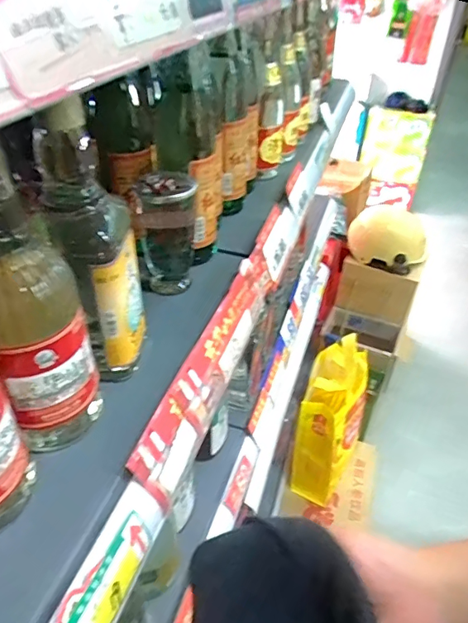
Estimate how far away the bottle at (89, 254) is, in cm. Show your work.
Edge pixels: (48, 107), (138, 362)
Physical span ≈ 19.7 cm
Apparent span = √((138 - 48)² + (362 - 107)²) = 270 px
Focal length ≈ 490 px
Depth = focal length · physical span / apparent span = 490 · 19.7 / 270 = 35.8 cm
